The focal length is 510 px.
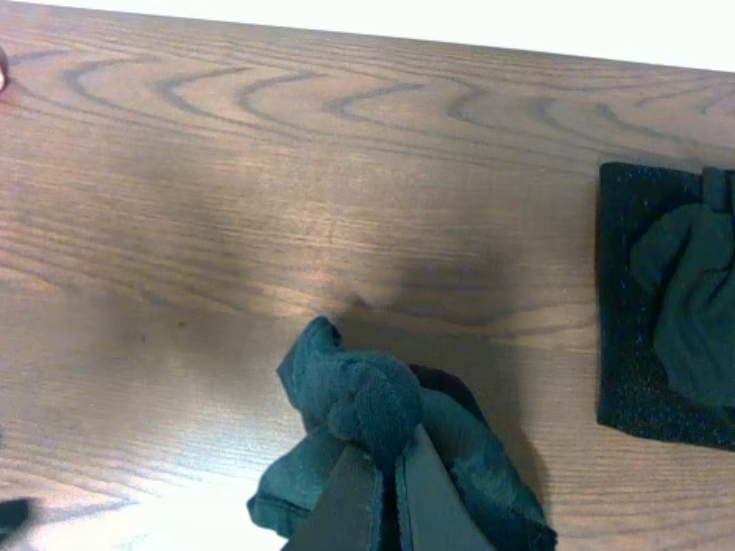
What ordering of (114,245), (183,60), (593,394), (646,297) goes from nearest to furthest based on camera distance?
(646,297)
(593,394)
(114,245)
(183,60)

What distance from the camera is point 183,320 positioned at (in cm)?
50.8

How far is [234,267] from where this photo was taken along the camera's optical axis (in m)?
0.523

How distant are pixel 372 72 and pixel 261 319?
0.308 meters

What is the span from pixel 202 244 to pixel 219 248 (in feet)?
0.063

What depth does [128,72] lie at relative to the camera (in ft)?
1.948

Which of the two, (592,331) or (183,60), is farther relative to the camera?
(183,60)

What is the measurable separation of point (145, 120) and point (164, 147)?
42 mm

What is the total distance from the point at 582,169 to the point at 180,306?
1.464ft

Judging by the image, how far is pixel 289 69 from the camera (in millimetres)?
589

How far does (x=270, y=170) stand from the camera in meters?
0.552

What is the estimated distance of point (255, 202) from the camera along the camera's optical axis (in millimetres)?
542

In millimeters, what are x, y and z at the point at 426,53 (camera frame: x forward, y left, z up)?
(588, -70, 260)

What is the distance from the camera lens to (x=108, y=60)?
599 millimetres

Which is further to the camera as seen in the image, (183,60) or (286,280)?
(183,60)

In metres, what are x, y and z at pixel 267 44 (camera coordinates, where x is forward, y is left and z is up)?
(0.599, 0.117, 0.272)

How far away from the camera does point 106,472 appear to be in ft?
1.546

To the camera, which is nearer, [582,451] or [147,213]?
[582,451]

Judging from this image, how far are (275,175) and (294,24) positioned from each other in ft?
0.645

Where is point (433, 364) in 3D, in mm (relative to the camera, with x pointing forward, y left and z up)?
(487, -63, -86)

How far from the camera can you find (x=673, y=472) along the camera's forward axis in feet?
1.479

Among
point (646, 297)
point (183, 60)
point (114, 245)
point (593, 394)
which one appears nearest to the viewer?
point (646, 297)

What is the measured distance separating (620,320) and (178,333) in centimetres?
41.9
